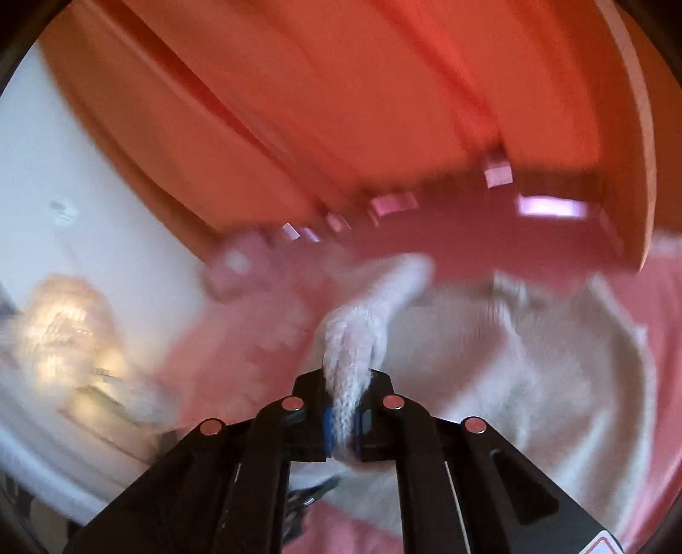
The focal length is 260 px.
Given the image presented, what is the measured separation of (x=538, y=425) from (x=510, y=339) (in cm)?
8.2

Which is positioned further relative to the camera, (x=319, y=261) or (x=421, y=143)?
(x=319, y=261)

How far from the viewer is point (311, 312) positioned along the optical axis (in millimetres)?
415

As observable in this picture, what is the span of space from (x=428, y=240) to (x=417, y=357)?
20.1 cm

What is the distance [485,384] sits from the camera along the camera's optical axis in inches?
6.88

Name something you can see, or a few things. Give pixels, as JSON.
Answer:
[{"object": "white wall", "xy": [85, 191]}, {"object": "white garment", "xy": [366, 336]}]

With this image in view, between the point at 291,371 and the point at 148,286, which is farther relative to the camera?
the point at 148,286

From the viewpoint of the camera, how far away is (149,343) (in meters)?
0.575

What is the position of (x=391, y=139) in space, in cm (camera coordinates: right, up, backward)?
(7.8, 21.3, -35.0)

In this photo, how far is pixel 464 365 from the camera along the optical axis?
0.198 meters

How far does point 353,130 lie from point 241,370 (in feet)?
1.401

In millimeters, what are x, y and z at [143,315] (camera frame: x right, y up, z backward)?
(-523, -89, -563)

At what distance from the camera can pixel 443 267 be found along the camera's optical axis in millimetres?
321

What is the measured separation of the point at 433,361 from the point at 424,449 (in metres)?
0.182

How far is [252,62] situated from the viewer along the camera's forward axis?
21.7cm

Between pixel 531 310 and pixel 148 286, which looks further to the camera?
pixel 148 286

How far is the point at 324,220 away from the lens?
525 mm

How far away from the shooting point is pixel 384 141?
13.99 inches
